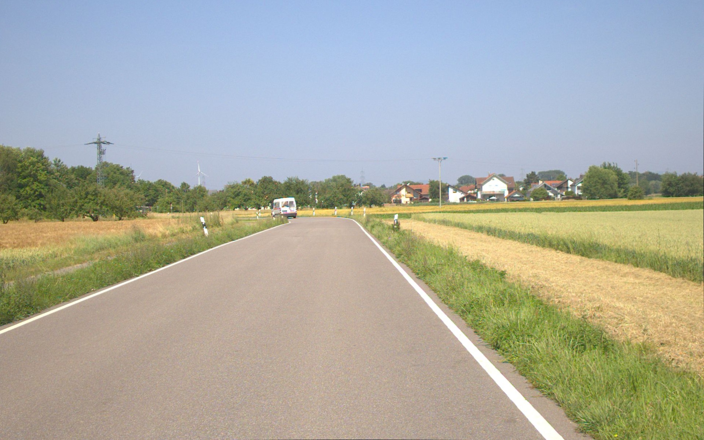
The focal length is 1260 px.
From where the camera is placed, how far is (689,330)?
17.3 metres

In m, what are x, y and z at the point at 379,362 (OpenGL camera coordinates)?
(0.28, -1.36, -11.73)

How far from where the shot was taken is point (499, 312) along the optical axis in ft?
47.1

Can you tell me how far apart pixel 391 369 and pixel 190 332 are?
3.76m

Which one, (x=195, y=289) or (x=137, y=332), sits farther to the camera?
(x=195, y=289)

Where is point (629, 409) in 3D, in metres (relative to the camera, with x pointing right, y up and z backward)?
(1.85, -1.27, -8.30)

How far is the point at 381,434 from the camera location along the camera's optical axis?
808 centimetres

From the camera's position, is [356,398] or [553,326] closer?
[356,398]

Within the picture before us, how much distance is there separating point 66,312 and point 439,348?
7327 mm

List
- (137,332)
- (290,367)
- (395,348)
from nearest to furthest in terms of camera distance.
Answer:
(290,367) → (395,348) → (137,332)

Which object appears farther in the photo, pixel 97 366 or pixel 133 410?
pixel 97 366

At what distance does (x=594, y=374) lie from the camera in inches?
353

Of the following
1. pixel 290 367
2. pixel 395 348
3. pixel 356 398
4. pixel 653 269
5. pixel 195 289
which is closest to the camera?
pixel 356 398

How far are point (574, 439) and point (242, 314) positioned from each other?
889 centimetres

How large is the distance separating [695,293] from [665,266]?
7.13 metres

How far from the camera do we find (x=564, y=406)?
30.5ft

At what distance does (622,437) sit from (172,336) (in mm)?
7232

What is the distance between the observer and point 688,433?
22.0 ft

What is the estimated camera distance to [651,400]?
8055mm

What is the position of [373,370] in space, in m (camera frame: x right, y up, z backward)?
(0.21, -1.36, -11.05)

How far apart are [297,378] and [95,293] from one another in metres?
11.7

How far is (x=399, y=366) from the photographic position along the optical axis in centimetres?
1133

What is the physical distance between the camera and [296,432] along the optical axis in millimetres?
8192
